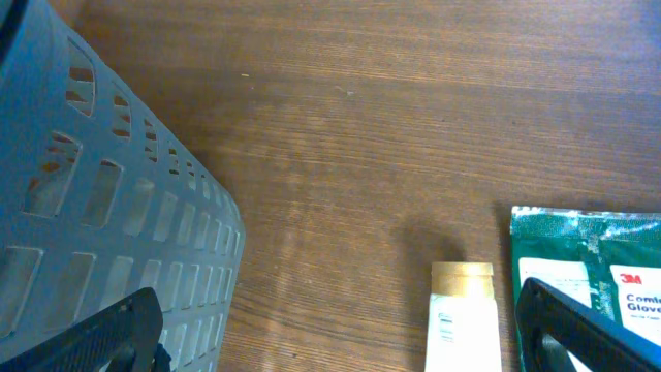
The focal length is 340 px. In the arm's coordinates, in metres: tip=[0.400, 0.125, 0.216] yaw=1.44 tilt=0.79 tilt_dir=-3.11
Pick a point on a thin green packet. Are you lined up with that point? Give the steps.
Thin green packet: pixel (589, 251)
Spot straight below the gripper: (368, 301)
Offset right in the picture: about 0.186 m
Offset up in the picture: about 0.042 m
Picture right, in the arm's axes = (cos(yaw), sin(yaw)) = (cos(1.44), sin(1.44)) = (0.130, 0.991)
Picture up, in the arm's axes = (-sin(yaw), cos(yaw)) = (-0.991, 0.130)
Move = offset right * picture right + offset up * picture up = 0.186 * (0.130, 0.991) + 0.042 * (-0.991, 0.130) = (-0.017, 0.190) m
New position = tip + move = (0.400, 0.125) + (-0.017, 0.190) = (0.383, 0.315) m
Distance to move = sqrt((-0.017)^2 + 0.190^2) = 0.191 m
Lined up (within 0.02 m)? 0.191 >= 0.02, so no
